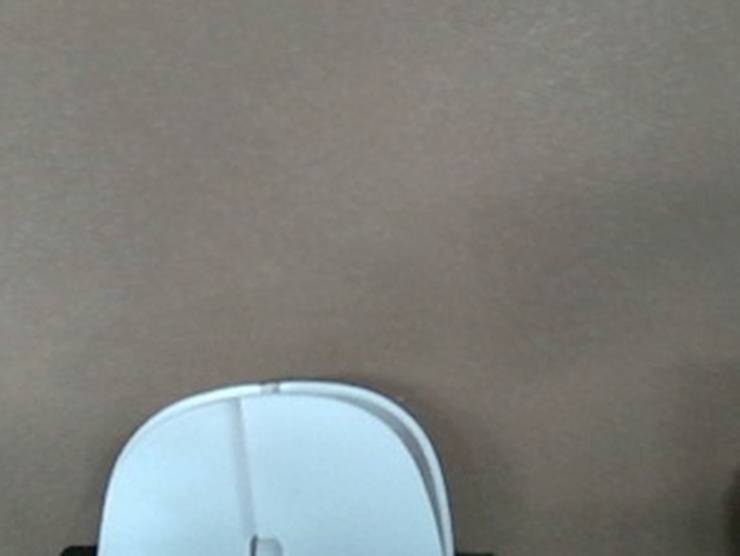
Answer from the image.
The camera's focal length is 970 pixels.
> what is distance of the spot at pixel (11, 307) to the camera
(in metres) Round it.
0.16 m
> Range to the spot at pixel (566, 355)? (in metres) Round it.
0.16 m
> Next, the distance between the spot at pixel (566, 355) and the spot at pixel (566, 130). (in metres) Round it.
0.04 m
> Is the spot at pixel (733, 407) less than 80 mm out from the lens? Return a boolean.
false
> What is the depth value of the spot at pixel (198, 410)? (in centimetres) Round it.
14 cm
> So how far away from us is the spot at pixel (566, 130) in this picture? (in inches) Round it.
6 in
